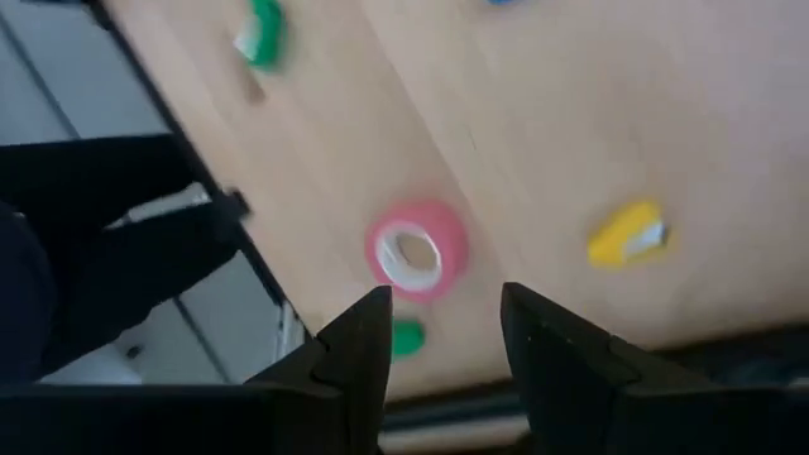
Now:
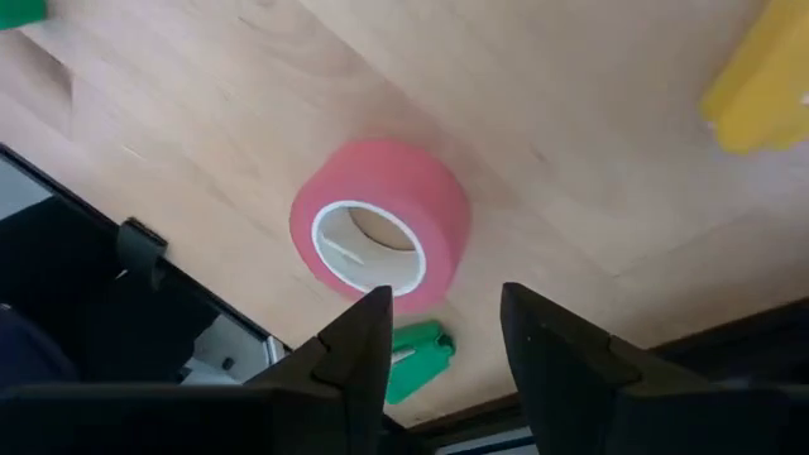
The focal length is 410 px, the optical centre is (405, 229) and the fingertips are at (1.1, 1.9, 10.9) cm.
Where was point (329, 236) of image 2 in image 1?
[389, 244]
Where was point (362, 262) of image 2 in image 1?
[399, 263]
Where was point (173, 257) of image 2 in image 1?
[250, 224]
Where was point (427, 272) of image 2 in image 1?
[441, 277]
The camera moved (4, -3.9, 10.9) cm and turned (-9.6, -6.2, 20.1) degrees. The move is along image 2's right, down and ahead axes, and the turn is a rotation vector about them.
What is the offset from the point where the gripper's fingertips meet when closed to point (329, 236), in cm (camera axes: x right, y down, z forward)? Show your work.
Same point in image 1: (389, 244)
Lens distortion: small
Corrected for the turn = (389, 244) rotated by (9.6, 6.2, -20.1) degrees = (427, 173)
Disparity in x = 427 - 329 = 98 px
Pixels from centre = 427 - 405 = 22 px
Depth = (focal length * move right - pixels from centre * move ahead) / disparity = (410 * 4 - 22 * 10.9) / 98 = (1640 - 239.8) / 98 = 1400.2 / 98 = 14.3 cm
Right of the camera = (x - centre x) * depth / focal length = (329 - 405) * 14.3 / 410 = -2.7 cm
Down from the camera = (y - centre y) * depth / focal length = (236 - 229) * 14.3 / 410 = 0.2 cm
Offset = (right, down, depth) - fingertips = (-2.7, 0.2, 14.3) - (1.1, 1.9, 10.9) = (-3.8, -1.7, 3.4) cm
Is that point where the fingertips would close? no
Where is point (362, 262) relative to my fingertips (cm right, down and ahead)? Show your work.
Same point in image 1: (399, 263)
Lens distortion: small
Corrected for the turn = (399, 263) rotated by (9.6, 6.2, -20.1) degrees = (443, 188)
Disparity in x = 443 - 362 = 81 px
Pixels from centre = 443 - 405 = 38 px
Depth = (focal length * move right - pixels from centre * move ahead) / disparity = (410 * 4 - 38 * 10.9) / 81 = (1640 - 414.2) / 81 = 1225.8 / 81 = 15.1 cm
Right of the camera = (x - centre x) * depth / focal length = (362 - 405) * 15.1 / 410 = -1.6 cm
Down from the camera = (y - centre y) * depth / focal length = (262 - 229) * 15.1 / 410 = 1.2 cm
Offset = (right, down, depth) - fingertips = (-1.6, 1.2, 15.1) - (1.1, 1.9, 10.9) = (-2.7, -0.7, 4.2) cm
Is that point where the fingertips would close? no
